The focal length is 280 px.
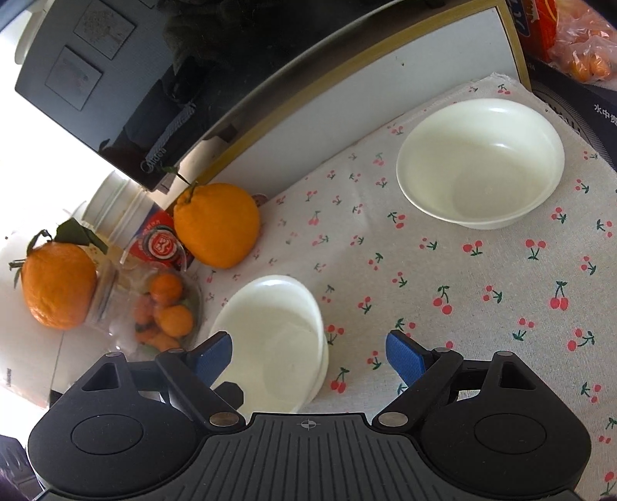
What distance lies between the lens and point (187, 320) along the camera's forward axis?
30.3 centimetres

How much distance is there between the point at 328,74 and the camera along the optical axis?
9.93 inches

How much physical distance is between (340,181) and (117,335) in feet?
1.00

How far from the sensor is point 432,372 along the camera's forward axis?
0.251 feet

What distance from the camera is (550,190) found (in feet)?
0.36

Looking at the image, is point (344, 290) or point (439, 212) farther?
point (344, 290)

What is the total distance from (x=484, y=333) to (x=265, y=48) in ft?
0.88

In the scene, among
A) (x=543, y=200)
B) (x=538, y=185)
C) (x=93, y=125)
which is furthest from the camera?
(x=93, y=125)

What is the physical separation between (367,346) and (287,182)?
24.0cm

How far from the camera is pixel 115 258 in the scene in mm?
290

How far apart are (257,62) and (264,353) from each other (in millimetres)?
254

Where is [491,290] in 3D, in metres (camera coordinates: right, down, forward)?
(0.111, 0.015, 0.150)

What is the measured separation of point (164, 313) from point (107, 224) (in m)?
0.13

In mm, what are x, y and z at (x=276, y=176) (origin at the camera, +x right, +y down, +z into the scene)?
(-41, -111, 345)

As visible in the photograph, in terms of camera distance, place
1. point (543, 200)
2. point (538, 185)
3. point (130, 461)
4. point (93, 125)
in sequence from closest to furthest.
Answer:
point (130, 461) < point (543, 200) < point (538, 185) < point (93, 125)

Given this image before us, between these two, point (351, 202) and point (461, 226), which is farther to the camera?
point (351, 202)

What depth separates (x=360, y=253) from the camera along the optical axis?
22.5 centimetres

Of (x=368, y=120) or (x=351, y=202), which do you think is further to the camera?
(x=368, y=120)

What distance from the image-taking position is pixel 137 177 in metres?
0.27

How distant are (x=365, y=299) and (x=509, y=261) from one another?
0.10 m

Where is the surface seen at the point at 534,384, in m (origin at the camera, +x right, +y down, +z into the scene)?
(0.065, 0.034, 0.059)

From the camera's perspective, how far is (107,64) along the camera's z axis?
167mm

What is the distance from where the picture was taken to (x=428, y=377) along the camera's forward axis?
7.4 centimetres
